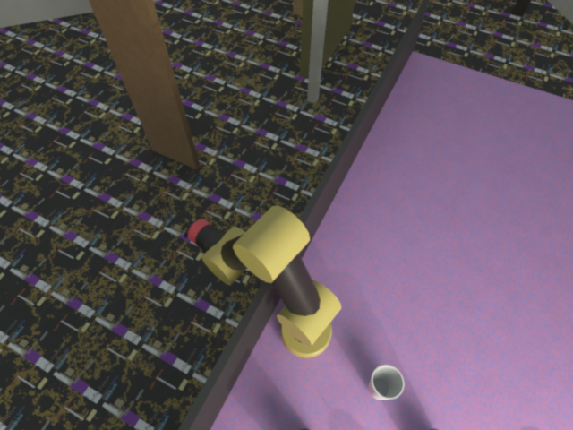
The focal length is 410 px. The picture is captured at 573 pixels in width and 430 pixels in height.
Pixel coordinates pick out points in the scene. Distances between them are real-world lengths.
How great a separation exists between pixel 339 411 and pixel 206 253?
52.5cm

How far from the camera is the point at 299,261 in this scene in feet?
2.774

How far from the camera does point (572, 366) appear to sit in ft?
3.566

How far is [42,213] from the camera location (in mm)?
2092

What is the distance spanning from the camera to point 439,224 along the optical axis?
1.310 metres

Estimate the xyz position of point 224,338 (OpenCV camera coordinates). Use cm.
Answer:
(-27.1, 53.9, 177.0)

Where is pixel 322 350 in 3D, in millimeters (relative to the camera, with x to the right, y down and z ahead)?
(97, 363, 1085)

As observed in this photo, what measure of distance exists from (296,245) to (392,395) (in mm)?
486

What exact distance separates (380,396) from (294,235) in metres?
0.467

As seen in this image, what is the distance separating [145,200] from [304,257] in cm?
121.4

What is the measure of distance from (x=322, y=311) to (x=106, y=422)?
3.928ft

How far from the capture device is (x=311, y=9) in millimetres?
2213

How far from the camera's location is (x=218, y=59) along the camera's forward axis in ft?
8.912

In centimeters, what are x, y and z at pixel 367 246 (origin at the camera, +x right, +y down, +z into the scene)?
(25.3, 10.0, 126.8)

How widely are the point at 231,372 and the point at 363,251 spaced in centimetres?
54.1

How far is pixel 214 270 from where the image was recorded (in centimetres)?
108.5

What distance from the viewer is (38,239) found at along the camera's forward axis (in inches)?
79.31

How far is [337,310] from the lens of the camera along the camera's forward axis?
38.20 inches
